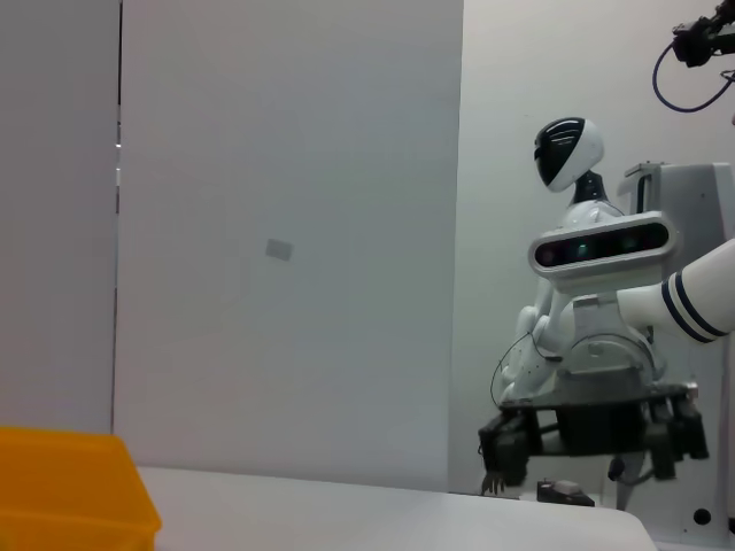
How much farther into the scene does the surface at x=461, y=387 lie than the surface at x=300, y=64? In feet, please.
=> About 5.2ft.
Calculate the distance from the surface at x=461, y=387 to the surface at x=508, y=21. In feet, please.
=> About 4.0ft.
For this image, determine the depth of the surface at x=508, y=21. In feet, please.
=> About 7.6ft.
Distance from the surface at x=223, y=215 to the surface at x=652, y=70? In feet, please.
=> About 6.3ft.
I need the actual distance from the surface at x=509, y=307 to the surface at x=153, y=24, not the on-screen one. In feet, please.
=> About 5.7ft.
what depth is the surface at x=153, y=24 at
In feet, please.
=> About 2.7ft.
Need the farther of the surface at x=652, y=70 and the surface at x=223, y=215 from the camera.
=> The surface at x=652, y=70.
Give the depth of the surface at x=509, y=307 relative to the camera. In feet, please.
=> About 7.7ft.
